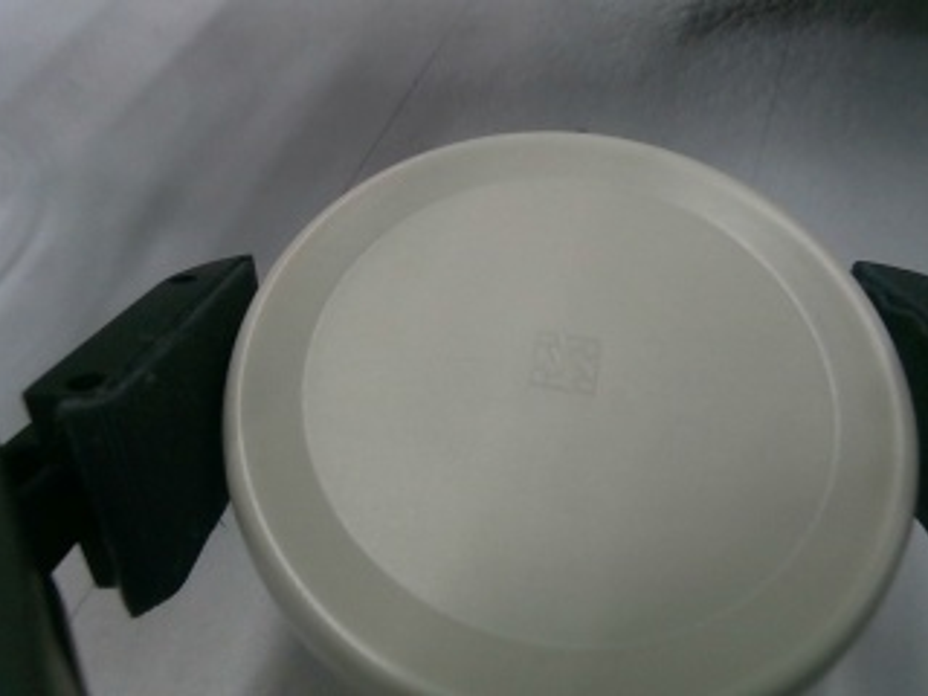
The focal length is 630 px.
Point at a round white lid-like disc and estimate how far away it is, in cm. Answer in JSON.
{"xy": [566, 427], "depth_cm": 7.1}
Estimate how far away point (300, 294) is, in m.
0.08
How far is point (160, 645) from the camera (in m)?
0.11
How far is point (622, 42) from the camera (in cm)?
18.1
